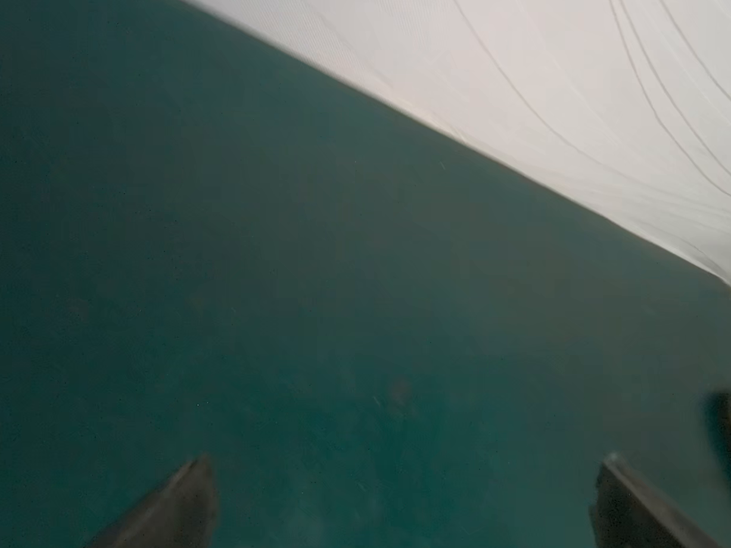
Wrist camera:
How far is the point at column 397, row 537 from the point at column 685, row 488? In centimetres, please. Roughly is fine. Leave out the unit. 40
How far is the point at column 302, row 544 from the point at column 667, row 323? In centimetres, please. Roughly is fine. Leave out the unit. 59
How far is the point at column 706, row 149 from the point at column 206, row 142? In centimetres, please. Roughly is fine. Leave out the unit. 57
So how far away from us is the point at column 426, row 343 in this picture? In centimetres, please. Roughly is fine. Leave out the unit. 34
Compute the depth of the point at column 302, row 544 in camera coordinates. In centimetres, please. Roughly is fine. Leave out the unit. 25
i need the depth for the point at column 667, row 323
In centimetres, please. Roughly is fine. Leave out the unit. 56
